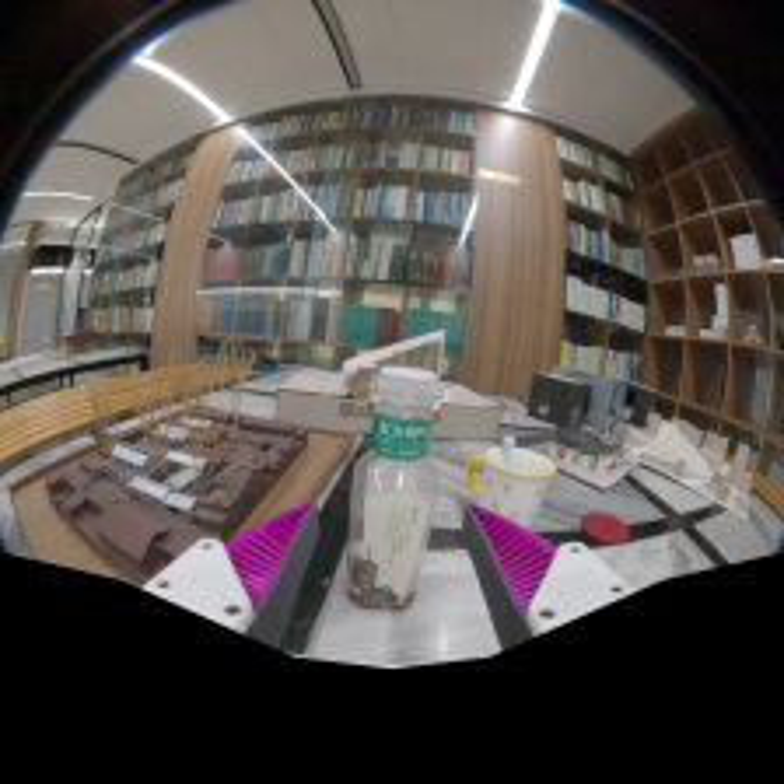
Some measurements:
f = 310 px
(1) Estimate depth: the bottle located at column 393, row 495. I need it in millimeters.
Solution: 195
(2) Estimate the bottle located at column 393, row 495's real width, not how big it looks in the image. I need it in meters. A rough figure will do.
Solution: 0.06
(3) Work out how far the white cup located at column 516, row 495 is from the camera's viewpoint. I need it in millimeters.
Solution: 333
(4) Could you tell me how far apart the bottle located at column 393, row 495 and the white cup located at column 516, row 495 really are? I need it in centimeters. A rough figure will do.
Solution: 21
